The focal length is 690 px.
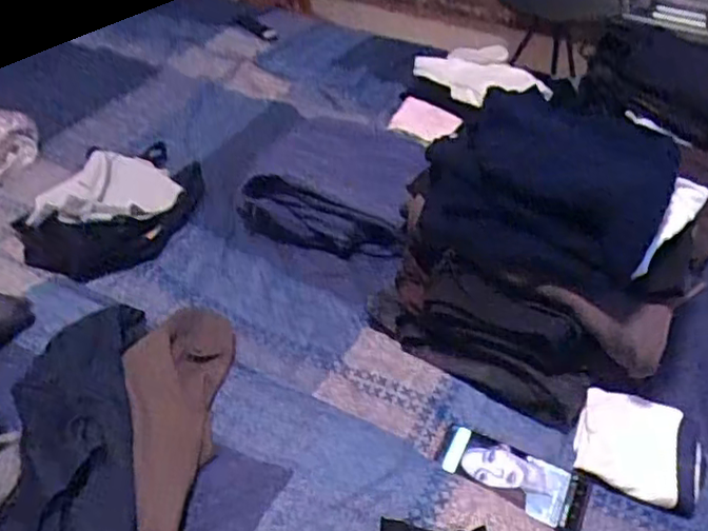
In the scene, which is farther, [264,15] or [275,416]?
[264,15]

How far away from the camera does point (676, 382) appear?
0.789 metres

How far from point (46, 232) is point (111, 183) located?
0.113 metres

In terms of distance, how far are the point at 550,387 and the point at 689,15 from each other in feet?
5.570

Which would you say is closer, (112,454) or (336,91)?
(112,454)

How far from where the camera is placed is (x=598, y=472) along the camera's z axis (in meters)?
0.732

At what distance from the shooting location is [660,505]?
713 mm

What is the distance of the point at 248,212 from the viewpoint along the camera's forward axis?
3.348 feet

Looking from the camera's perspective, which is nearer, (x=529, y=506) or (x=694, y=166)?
(x=529, y=506)

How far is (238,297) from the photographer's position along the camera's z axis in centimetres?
94.4

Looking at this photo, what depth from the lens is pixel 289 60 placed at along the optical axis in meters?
1.406

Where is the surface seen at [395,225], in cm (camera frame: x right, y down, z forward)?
(6.0, -5.6, 98.8)

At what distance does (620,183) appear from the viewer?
2.477 feet

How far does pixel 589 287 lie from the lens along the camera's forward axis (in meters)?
0.747

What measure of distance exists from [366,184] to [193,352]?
366 millimetres

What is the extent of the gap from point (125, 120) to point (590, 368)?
35.97 inches

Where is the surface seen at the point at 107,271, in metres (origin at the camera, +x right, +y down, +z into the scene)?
(-0.344, 0.008, 0.980)

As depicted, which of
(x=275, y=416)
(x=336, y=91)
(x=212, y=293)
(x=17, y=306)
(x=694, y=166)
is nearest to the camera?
(x=275, y=416)

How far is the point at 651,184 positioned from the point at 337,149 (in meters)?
0.470

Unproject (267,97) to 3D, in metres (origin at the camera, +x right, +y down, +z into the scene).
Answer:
(-0.168, -0.325, 1.349)

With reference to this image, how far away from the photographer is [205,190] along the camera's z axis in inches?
42.76

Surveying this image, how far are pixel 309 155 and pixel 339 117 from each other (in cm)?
17.2

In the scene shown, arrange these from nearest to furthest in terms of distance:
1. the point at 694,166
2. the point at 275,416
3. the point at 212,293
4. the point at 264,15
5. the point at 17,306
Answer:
the point at 275,416
the point at 17,306
the point at 212,293
the point at 694,166
the point at 264,15
